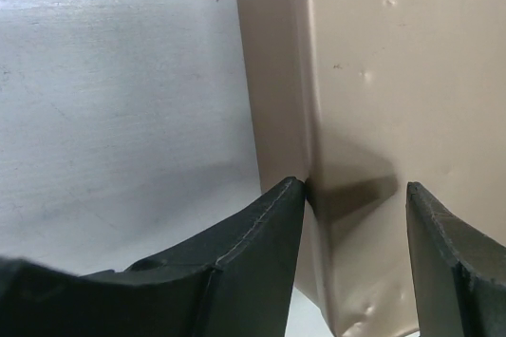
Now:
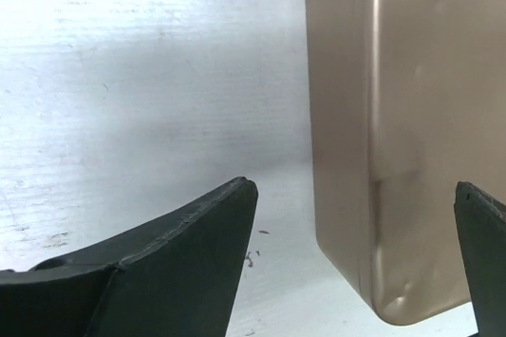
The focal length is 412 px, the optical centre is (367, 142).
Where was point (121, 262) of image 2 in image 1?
on the gripper
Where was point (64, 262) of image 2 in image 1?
on the gripper
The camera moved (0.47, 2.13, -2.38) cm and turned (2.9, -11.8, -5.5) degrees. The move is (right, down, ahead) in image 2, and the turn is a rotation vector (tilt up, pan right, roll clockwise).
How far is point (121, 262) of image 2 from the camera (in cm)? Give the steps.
Match in image 1: it moves with the camera, so can't triangulate
Depth by eye ~ 7.4 cm
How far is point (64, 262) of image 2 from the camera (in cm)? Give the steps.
Match in image 1: it moves with the camera, so can't triangulate
Depth by eye ~ 7.5 cm
